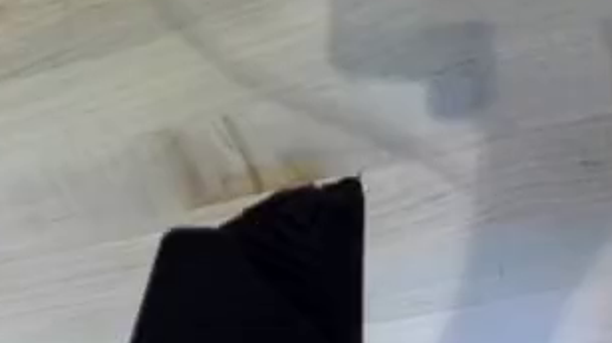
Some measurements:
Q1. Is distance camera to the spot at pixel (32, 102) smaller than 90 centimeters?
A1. yes

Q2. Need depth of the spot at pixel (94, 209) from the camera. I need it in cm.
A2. 40.4 centimeters

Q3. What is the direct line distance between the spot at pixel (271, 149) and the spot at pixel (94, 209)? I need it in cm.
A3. 10.6 centimeters

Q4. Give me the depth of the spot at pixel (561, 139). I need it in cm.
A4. 34.4 centimeters

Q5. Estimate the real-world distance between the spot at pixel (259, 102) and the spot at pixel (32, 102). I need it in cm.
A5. 11.9 centimeters

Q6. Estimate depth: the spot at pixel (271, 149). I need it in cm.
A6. 37.3 centimeters

